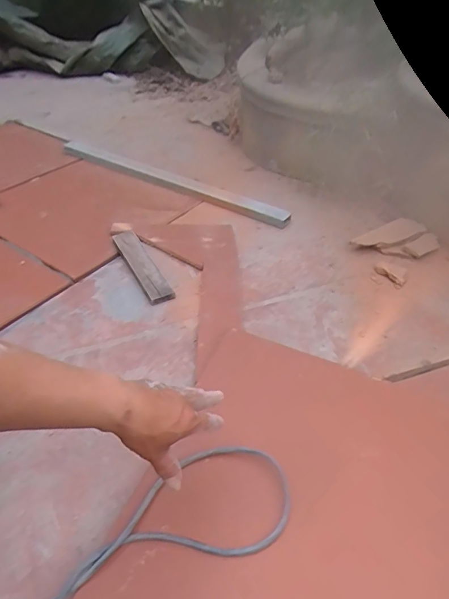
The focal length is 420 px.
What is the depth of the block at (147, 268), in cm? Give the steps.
Edges: (122, 231), (164, 301)
Real span ~ 18.3 cm
Span in the image = sqrt((164 - 122)**2 + (301 - 231)**2) = 82 px
Depth = focal length * real span / span in the image = 420 * 18.3 / 82 = 93.7 cm
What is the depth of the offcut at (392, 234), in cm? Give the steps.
Edges: (350, 242), (426, 229)
Real span ~ 19.3 cm
Span in the image = sqrt((426 - 350)**2 + (242 - 229)**2) = 77 px
Depth = focal length * real span / span in the image = 420 * 19.3 / 77 = 105.3 cm
